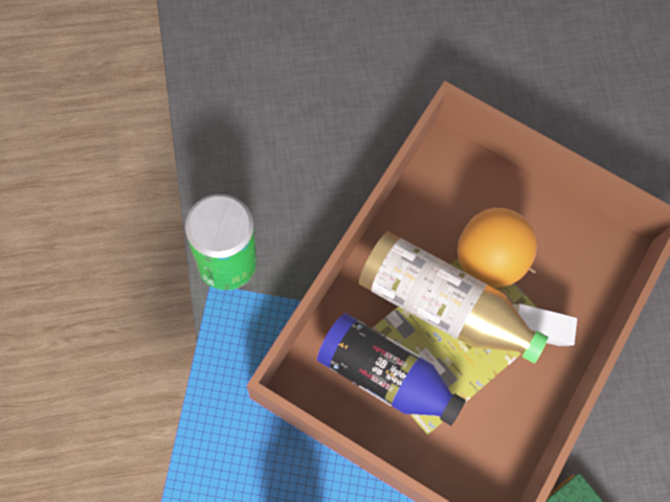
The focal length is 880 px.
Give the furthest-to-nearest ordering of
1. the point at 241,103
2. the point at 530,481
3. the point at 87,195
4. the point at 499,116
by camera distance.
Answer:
the point at 87,195
the point at 241,103
the point at 499,116
the point at 530,481

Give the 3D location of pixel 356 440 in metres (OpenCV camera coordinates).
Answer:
(0.022, 0.197, 0.915)

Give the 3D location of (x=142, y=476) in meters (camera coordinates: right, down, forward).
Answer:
(-0.345, 0.405, 1.582)

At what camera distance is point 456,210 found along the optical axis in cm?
100.5

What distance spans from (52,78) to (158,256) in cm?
45.6

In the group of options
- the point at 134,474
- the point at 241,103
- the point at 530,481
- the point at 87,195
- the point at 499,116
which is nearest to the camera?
the point at 530,481

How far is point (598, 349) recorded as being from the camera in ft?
3.128

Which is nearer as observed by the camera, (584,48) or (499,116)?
(499,116)

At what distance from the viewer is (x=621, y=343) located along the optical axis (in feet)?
2.919

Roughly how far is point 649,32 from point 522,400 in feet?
1.642

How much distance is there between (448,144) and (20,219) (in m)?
1.024

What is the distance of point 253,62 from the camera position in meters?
1.058

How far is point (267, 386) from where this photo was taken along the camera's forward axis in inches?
36.56

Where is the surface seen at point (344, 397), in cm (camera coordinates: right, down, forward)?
(1.0, 15.5, 92.9)

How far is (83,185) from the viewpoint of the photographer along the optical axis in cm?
175.7

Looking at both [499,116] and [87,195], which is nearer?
[499,116]

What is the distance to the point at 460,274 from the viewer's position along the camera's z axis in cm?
87.1

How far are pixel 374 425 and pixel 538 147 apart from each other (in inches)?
13.87

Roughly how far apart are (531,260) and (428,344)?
0.137m

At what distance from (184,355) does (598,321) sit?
901 mm

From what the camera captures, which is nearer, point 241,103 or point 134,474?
point 241,103

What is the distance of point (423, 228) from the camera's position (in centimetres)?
99.6

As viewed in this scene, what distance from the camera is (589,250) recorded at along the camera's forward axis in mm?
998
